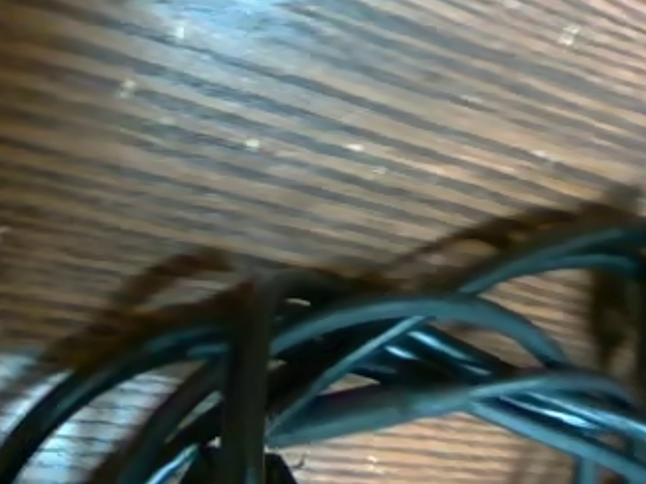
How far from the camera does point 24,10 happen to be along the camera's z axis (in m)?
0.079

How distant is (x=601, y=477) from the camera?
0.155 metres

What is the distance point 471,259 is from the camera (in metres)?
0.121

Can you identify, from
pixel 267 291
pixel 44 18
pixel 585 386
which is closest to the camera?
pixel 44 18

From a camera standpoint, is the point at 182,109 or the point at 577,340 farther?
the point at 577,340

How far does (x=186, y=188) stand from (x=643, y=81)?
8.3cm

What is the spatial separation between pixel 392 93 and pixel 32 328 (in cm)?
6.7

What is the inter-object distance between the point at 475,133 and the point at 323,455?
66mm

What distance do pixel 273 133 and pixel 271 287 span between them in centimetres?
2.4

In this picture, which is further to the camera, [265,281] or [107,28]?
[265,281]

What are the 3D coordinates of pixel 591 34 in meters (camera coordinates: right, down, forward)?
(0.044, -0.035, 0.113)

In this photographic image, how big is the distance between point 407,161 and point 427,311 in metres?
0.025

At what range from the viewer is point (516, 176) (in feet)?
0.388

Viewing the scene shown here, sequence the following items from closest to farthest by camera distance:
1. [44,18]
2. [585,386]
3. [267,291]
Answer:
[44,18] → [267,291] → [585,386]

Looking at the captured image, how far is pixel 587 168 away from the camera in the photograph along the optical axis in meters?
0.123

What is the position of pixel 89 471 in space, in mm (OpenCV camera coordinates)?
(-40, 40, 106)

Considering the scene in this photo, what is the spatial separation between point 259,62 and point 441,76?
3.0 centimetres

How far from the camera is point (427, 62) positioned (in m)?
0.104

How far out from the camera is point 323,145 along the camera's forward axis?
0.334 feet

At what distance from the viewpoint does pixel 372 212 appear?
0.109 metres

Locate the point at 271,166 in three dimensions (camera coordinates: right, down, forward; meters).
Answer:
(-0.008, -0.012, 0.100)

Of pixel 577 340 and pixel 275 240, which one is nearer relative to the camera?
pixel 275 240

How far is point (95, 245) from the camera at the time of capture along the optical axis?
0.307 feet
